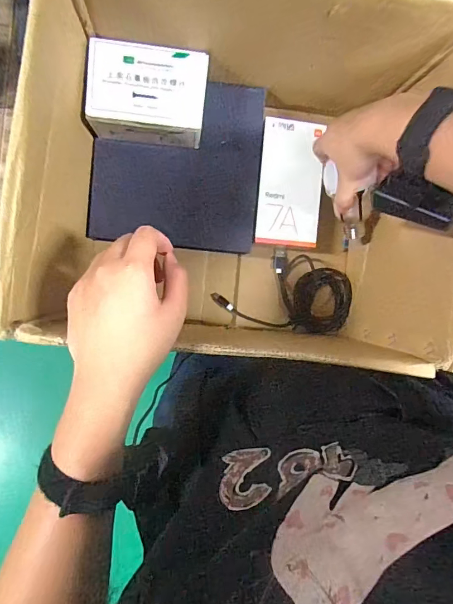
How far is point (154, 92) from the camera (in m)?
0.416
